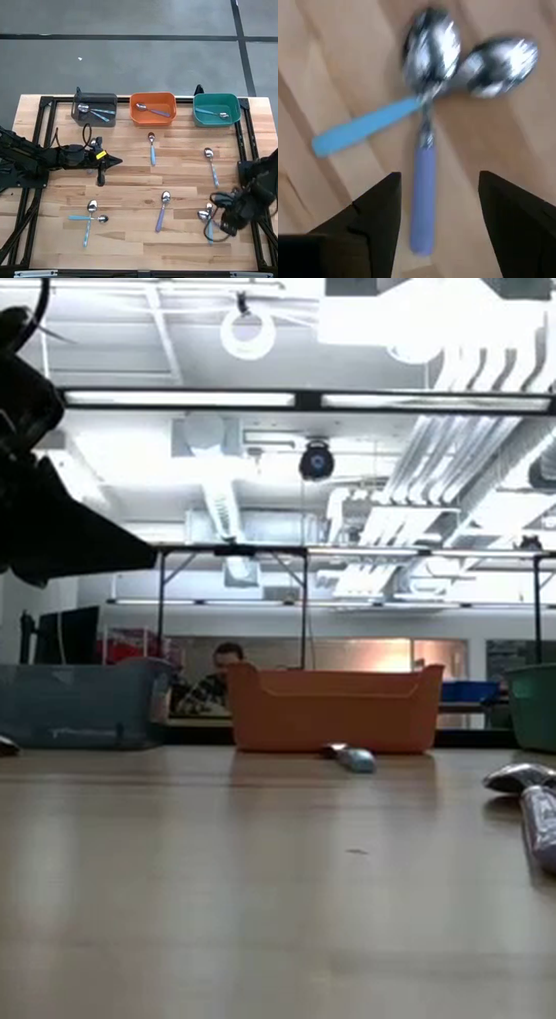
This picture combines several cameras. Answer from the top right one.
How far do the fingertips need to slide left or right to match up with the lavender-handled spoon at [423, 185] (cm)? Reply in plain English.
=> Best guess: 0.7 cm left.
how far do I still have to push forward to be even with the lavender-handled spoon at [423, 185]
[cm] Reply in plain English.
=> Roughly 5.0 cm.
